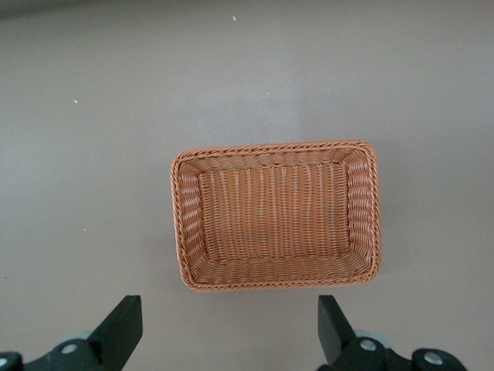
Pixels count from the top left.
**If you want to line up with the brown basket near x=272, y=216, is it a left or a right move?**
right

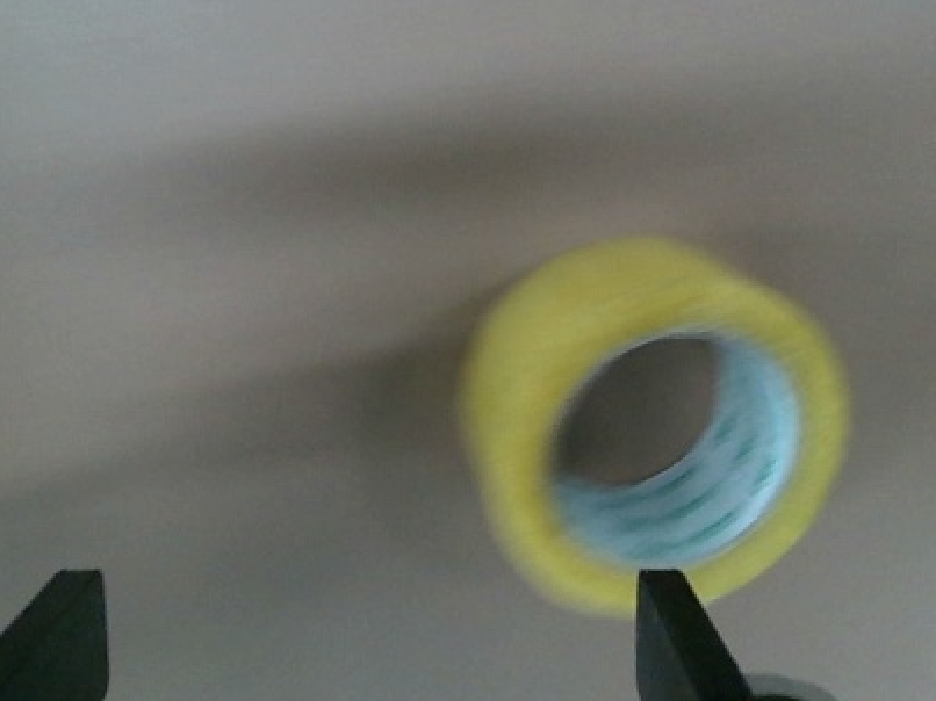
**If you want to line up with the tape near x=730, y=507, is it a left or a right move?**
right

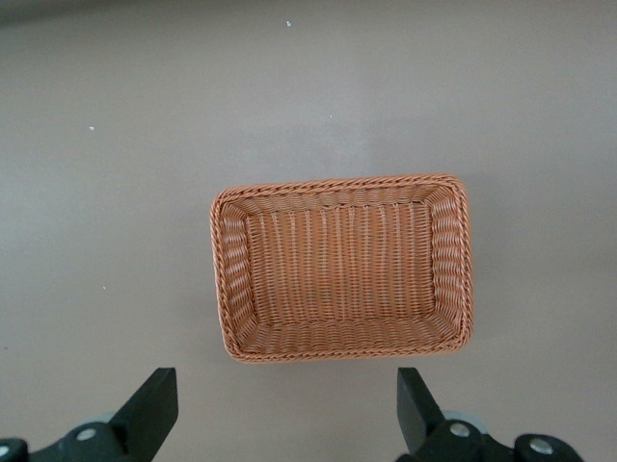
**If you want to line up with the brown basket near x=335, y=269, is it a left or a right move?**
right

